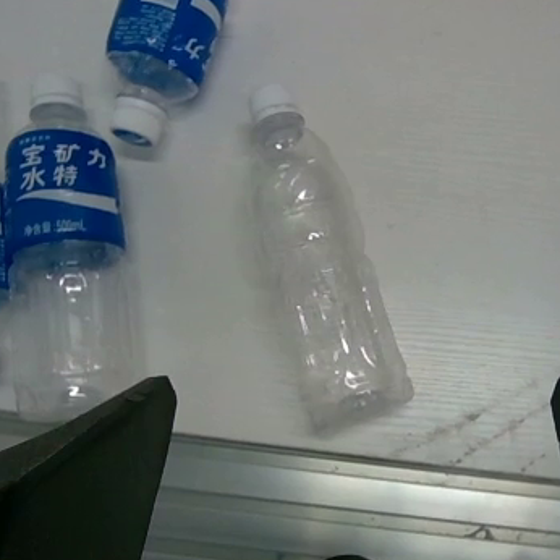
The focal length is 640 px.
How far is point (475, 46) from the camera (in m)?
0.451
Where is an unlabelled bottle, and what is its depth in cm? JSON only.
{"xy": [340, 339], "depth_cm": 39.9}
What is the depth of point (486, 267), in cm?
41.4
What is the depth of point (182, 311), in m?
0.399
